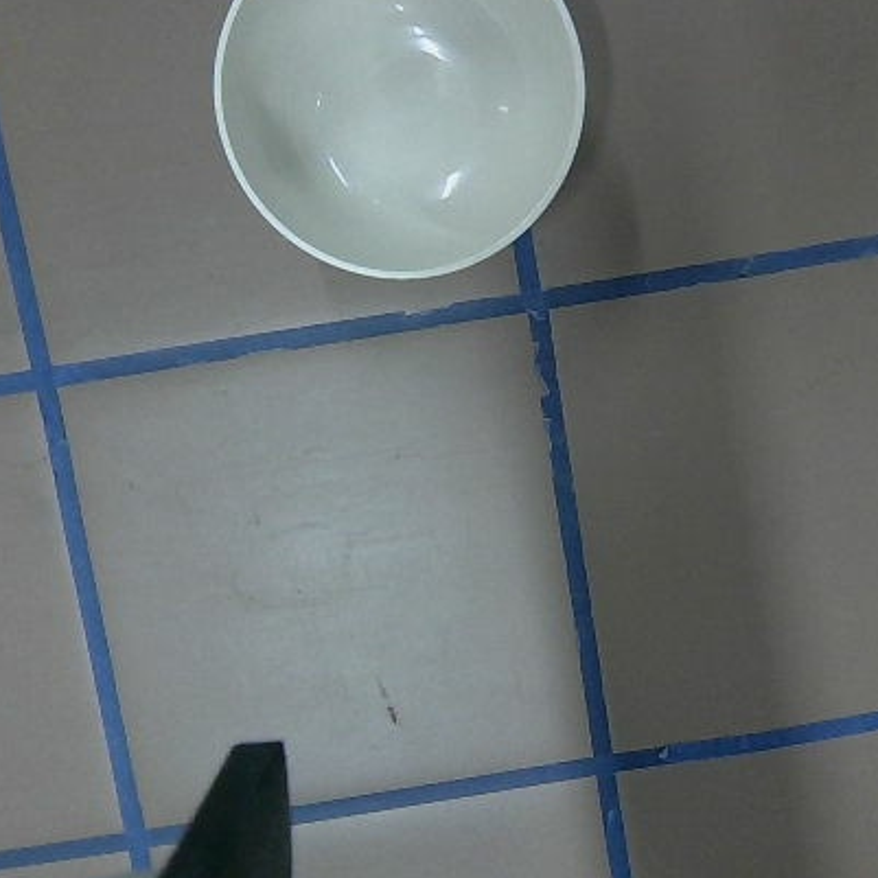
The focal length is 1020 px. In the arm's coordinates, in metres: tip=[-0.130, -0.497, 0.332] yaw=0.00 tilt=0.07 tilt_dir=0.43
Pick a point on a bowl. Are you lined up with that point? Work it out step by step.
Bowl: pixel (403, 77)
Where the gripper would land: (501, 452)
Gap right in the image: about -0.043 m
Gap up in the image: about 0.181 m
Image right, in the arm's axes = (cos(yaw), sin(yaw)) = (cos(0.00), sin(0.00)) = (1.000, 0.000)
Image up, in the arm's axes = (-sin(yaw), cos(yaw)) = (0.000, 1.000)
Move = gap right * image right + gap up * image up = -0.043 * (1.000, 0.000) + 0.181 * (0.000, 1.000) = (-0.043, 0.181) m
New position = tip + move = (-0.130, -0.497) + (-0.043, 0.181) = (-0.173, -0.316) m
Length of the move = sqrt((-0.043)^2 + 0.181^2) = 0.186 m
Lined up (within 0.02 m)? 0.186 >= 0.02, so no
